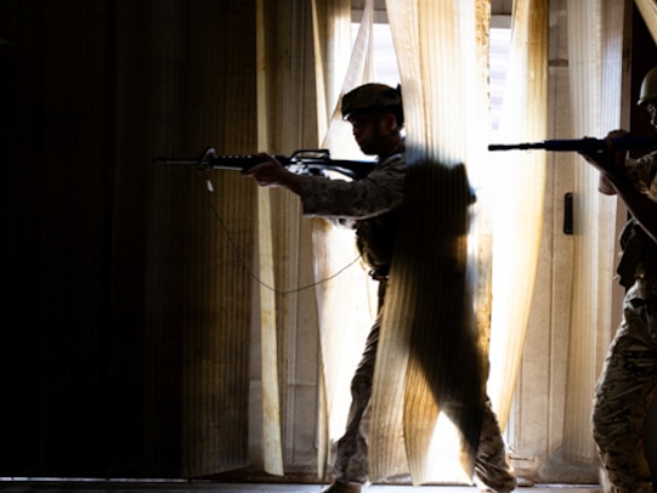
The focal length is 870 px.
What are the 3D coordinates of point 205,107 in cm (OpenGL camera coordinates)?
(-51, 58, -363)

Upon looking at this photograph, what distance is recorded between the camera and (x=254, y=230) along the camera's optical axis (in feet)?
11.9

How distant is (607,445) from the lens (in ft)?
9.66

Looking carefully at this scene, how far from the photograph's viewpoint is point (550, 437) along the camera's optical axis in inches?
151

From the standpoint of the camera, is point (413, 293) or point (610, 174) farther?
point (413, 293)

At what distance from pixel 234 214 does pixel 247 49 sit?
2.26ft

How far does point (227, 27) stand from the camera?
3.61 meters

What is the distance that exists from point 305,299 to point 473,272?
2.52 ft

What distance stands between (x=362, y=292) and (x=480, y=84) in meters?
0.96

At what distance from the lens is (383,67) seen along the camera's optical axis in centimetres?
377

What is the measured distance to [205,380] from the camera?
366 centimetres

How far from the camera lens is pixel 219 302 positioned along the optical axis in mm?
3641

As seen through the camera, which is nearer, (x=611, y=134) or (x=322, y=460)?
(x=611, y=134)

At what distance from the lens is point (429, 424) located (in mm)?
3372

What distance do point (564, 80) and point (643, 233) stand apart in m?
1.18

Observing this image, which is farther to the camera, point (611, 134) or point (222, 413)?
point (222, 413)

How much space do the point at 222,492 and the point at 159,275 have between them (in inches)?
37.4

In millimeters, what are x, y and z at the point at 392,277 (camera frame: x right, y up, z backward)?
(242, -115, -3300)

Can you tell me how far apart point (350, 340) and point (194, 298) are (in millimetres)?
667

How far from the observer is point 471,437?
131 inches

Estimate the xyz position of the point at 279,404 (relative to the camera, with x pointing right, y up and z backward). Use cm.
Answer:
(-20, -65, -362)
